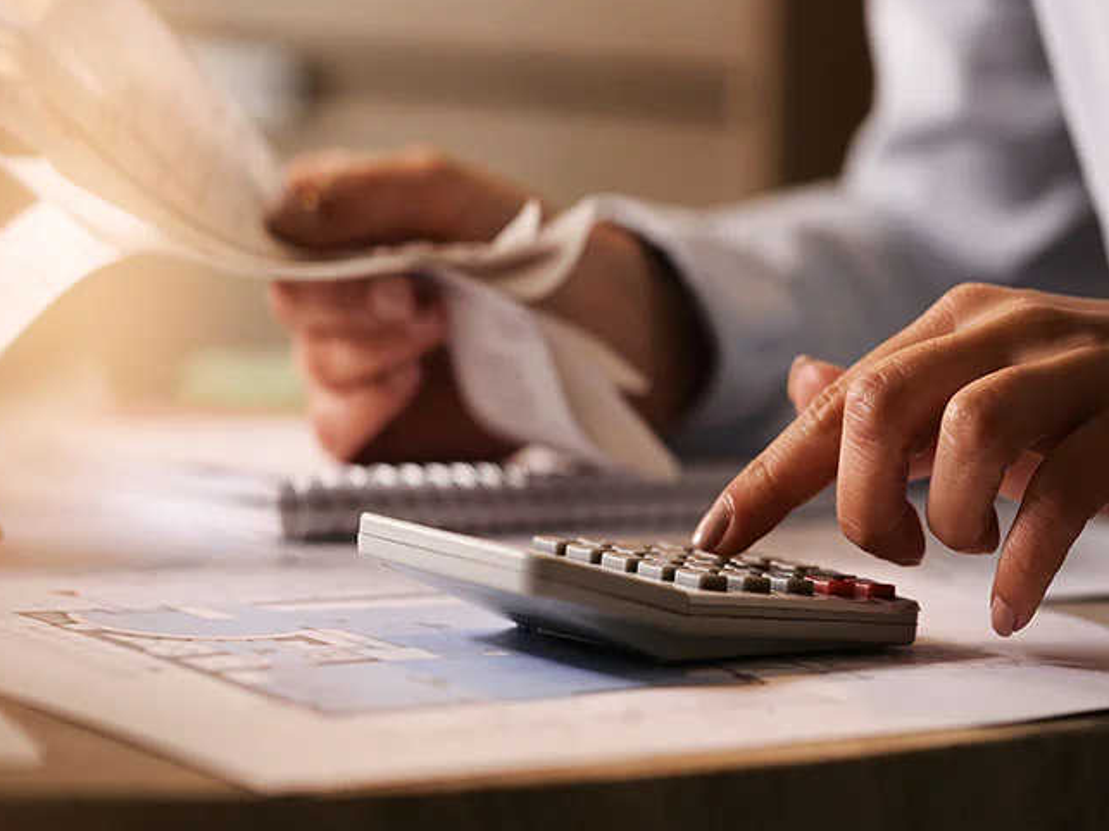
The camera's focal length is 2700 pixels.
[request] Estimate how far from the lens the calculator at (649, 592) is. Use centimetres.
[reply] 65.9cm
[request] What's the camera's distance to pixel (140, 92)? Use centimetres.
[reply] 90.9cm
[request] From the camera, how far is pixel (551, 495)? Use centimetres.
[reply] 91.4cm
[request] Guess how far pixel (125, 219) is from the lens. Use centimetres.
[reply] 85.9cm
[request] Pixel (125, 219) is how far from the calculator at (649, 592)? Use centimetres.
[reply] 27.4cm
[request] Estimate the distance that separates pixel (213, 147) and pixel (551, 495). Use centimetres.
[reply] 16.9cm
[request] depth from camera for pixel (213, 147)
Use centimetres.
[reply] 93.8cm
